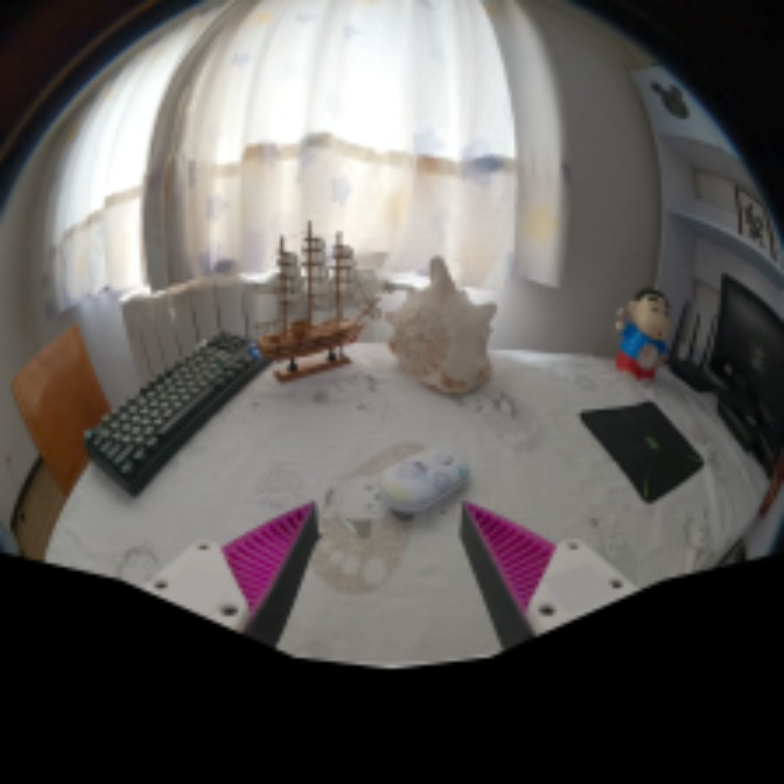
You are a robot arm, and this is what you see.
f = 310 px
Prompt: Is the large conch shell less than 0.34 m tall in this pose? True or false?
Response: true

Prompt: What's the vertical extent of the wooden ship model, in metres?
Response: 0.199 m

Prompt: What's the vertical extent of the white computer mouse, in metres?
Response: 0.025 m

